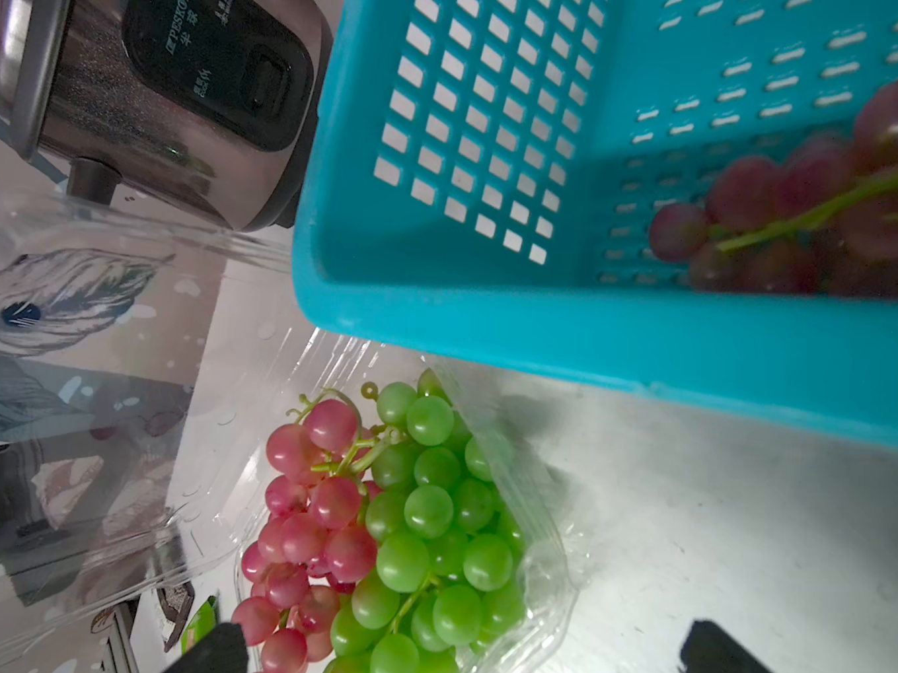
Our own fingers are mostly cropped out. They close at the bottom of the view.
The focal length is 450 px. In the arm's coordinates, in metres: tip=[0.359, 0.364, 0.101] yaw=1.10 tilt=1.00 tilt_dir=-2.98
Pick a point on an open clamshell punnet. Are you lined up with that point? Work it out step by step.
Open clamshell punnet: pixel (555, 583)
Spot straight below the gripper: (632, 603)
Offset right in the picture ≈ -0.028 m
Offset up in the picture ≈ 0.005 m
Picture right, in the arm's axes = (cos(yaw), sin(yaw)) = (cos(1.10), sin(1.10)) = (0.454, 0.891)
Picture up, in the arm's axes = (-sin(yaw), cos(yaw)) = (-0.891, 0.454)
Move = offset right * picture right + offset up * picture up = -0.028 * (0.454, 0.891) + 0.005 * (-0.891, 0.454) = (-0.017, -0.023) m
Target = tip + move = (0.359, 0.364) + (-0.017, -0.023) = (0.342, 0.341) m
Distance to move = sqrt((-0.017)^2 + (-0.023)^2) = 0.029 m
Lined up (within 0.02 m)? 0.029 >= 0.02, so no
